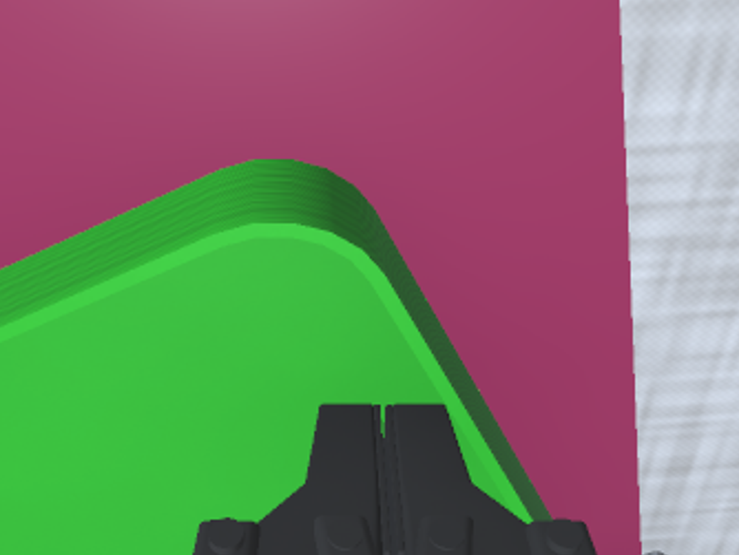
Q: How far does the camera sit from the tray seen at (32, 483)? In cm, please. No need to be exact. Answer in a sentence.
A: Looking through the camera, the tray seen at (32, 483) is about 15 cm away.
Q: Can you tell me which is farther away, the spot at (25, 525) or the spot at (56, 18)? Answer in a sentence.
A: As for the spot at (25, 525) and the spot at (56, 18), the farther away is the spot at (25, 525).
Q: What's the spatial distance between the spot at (34, 142) and the tray seen at (32, 483)? In cm, please. No need to be exact. Answer in a sentence.
A: In the real scene, the spot at (34, 142) and the tray seen at (32, 483) are separated by 7 cm, point to point.
Q: distance the spot at (25, 525) and the spot at (56, 18)
In cm, please. No need to be exact. Answer in a sentence.
A: The straight-line distance between the spot at (25, 525) and the spot at (56, 18) is 10 cm.
Q: I want to know how far the spot at (34, 142) is from the camera. In cm, please. No need to be exact. Answer in a sentence.
A: The picture puts the spot at (34, 142) at a depth of 11 cm.
Q: Work out how far the spot at (69, 89) is from the camera's viewpoint. In cm, please. No need to be exact. Answer in a sentence.
A: In this image, the depth of the spot at (69, 89) is roughly 11 cm.
